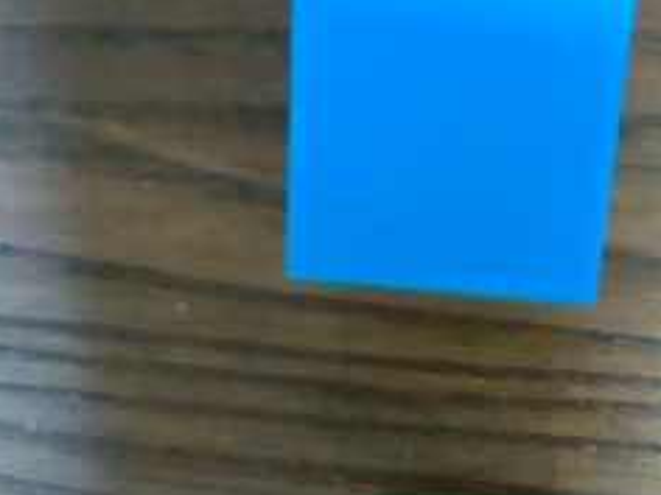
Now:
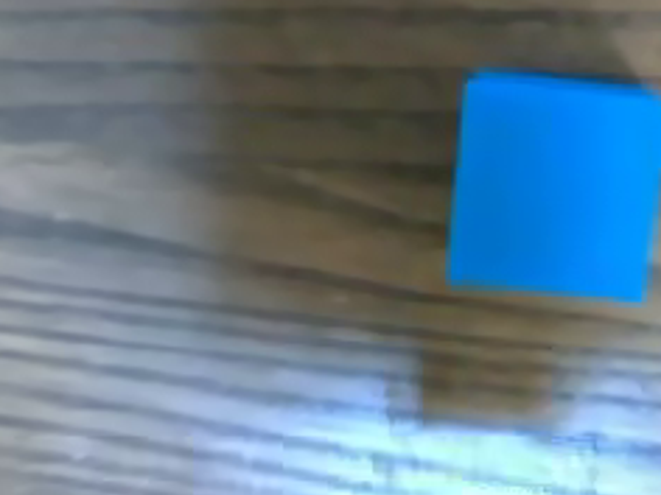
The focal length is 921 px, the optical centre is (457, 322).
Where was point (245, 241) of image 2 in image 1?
[37, 227]
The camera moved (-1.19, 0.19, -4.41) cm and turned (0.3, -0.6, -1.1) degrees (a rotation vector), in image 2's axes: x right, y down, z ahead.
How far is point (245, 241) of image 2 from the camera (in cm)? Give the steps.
Match in image 1: (37, 227)
Lens distortion: small
Without the rotation = (37, 227) rotated by (-0.3, 0.6, 1.1) degrees = (51, 224)
Disparity in x = 51 - 245 = -194 px
Pixels from centre = 51 - 457 = -406 px
Depth = (focal length × move right - pixels from centre × move ahead) / disparity = (921 × (-1.19) - (-406) × (-4.41)) / (-194) = (-1095.99 - 1790.46) / (-194) = -2886.45 / (-194) = 14.9 cm
